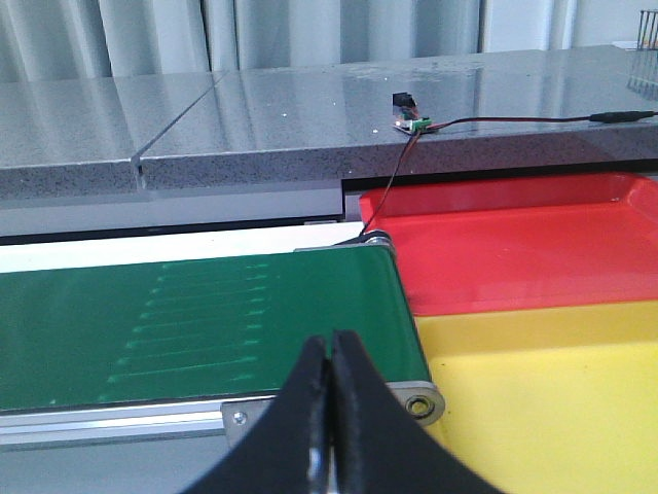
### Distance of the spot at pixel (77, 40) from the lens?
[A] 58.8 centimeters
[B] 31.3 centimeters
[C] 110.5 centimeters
[C]

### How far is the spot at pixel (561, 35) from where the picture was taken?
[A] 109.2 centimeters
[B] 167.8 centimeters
[A]

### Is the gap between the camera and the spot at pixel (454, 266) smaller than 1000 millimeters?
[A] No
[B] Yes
[B]

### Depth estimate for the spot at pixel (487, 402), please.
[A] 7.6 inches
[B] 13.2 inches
[B]

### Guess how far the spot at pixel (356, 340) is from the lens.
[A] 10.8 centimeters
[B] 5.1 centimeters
[A]

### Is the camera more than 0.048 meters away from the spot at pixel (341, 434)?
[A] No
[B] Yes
[B]

